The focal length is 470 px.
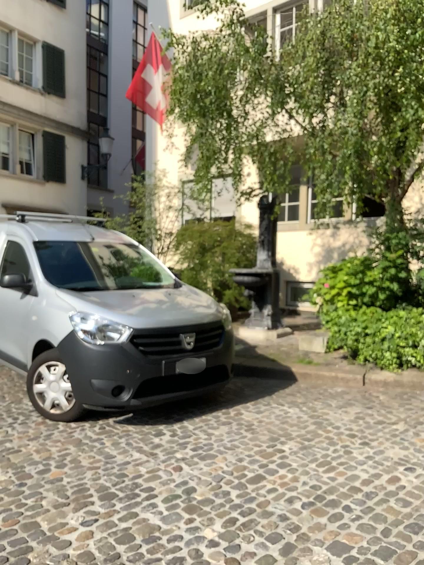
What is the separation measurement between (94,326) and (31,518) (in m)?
1.58

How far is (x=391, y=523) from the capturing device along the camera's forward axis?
235 centimetres

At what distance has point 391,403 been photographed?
4250mm

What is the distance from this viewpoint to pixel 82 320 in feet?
12.2

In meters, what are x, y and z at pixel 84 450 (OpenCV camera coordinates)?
(-0.88, 1.15, 3.22)

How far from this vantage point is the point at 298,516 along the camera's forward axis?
7.92ft

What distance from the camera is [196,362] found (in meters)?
4.23

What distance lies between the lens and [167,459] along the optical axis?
3.08 meters

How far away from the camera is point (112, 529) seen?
2320 millimetres

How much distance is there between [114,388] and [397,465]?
2054 millimetres

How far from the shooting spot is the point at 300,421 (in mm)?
3746

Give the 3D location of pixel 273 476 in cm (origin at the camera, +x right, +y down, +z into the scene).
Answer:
(36, 117, 283)

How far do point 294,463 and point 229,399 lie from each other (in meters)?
1.42

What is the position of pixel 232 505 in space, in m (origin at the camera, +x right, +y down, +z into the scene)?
(0.10, 1.20, 2.52)

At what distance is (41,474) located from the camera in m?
2.88
